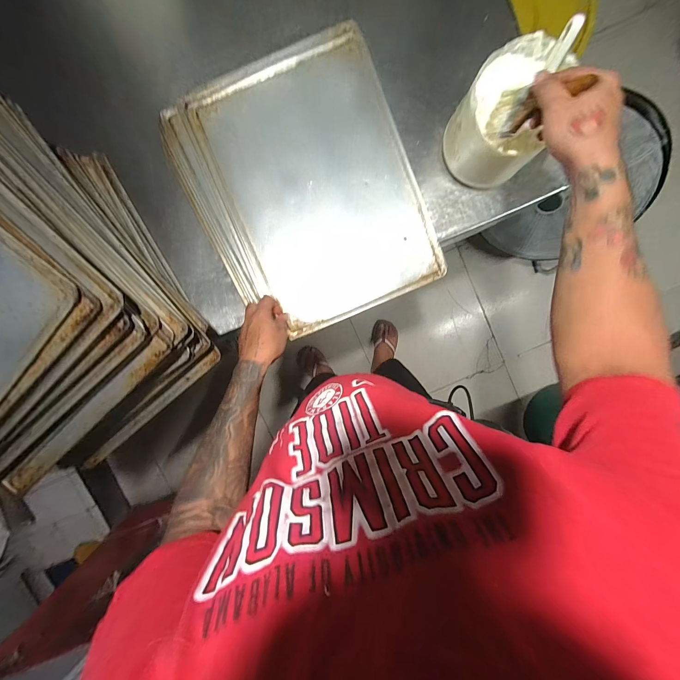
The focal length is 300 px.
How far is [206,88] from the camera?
1.746 feet

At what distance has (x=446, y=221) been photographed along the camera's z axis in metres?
0.608

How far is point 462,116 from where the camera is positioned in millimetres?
484

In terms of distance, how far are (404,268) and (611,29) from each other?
1.877 metres

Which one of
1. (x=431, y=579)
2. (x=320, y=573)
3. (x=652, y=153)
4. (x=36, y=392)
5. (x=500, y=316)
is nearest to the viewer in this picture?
(x=431, y=579)

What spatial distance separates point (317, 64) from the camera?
1.725 feet

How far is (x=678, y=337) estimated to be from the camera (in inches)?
53.79

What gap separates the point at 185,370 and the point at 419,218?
19.80 inches

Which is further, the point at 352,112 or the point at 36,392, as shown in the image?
the point at 352,112

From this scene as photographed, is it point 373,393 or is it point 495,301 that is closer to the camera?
point 373,393

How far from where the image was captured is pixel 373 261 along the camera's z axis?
1.875 feet

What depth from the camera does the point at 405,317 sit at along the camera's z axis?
1419 mm

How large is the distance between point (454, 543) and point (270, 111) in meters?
0.675

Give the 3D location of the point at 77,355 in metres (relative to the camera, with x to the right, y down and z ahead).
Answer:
(-0.327, 0.020, 0.370)

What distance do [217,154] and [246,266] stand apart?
7.98 inches

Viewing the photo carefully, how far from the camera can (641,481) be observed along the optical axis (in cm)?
21.1

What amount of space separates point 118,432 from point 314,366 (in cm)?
91.6

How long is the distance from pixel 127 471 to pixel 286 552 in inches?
63.34

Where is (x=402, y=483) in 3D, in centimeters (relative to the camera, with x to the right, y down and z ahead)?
(5.6, 12.8, 26.4)

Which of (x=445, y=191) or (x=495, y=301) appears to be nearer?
(x=445, y=191)

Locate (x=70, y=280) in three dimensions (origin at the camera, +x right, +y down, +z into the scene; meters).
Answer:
(-0.319, -0.070, 0.351)

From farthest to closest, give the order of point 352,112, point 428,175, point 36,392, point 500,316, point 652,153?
point 500,316 → point 652,153 → point 428,175 → point 352,112 → point 36,392

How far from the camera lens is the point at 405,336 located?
1431 mm
